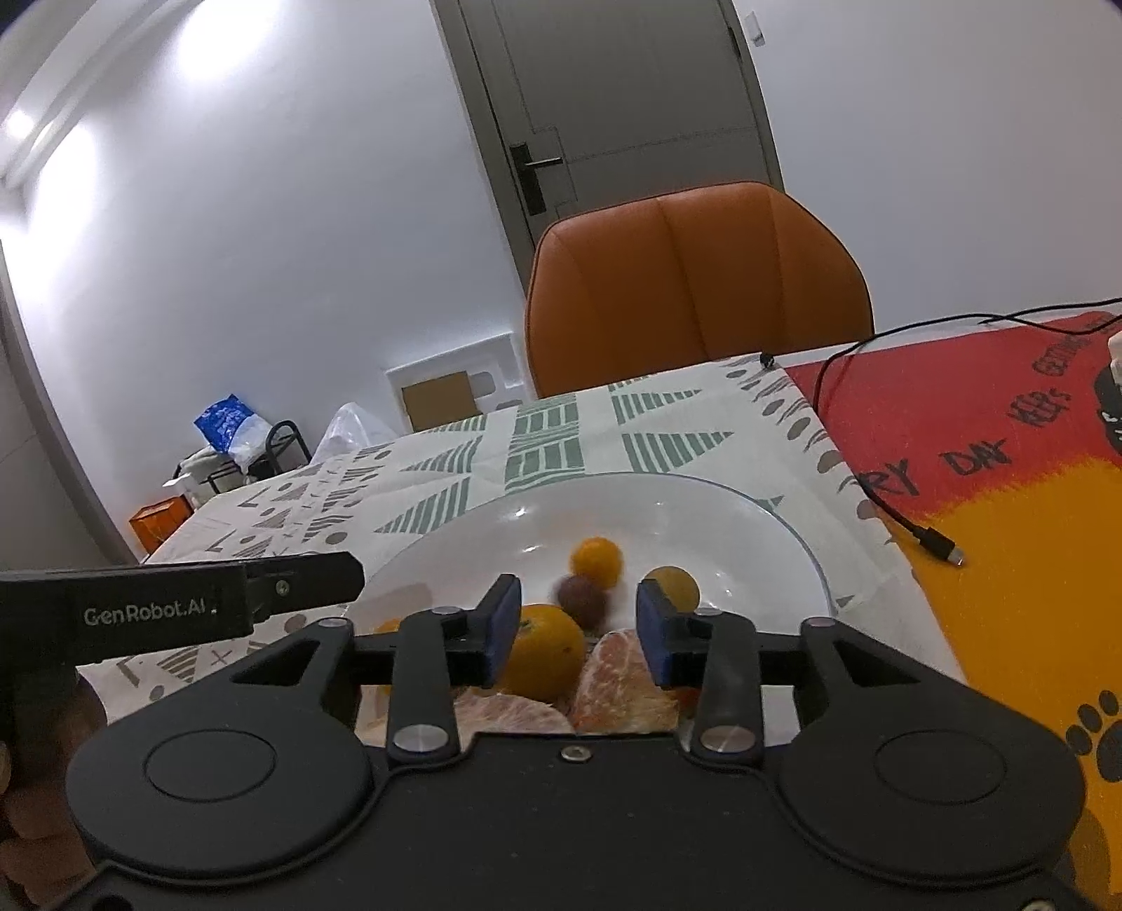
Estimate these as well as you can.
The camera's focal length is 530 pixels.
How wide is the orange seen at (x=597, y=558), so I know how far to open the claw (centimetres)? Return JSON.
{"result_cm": 2.2}
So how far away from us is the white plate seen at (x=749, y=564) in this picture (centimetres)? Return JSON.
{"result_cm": 20.5}
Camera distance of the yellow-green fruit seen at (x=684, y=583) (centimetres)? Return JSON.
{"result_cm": 20.8}
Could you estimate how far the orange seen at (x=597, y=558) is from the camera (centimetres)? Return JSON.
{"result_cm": 22.3}
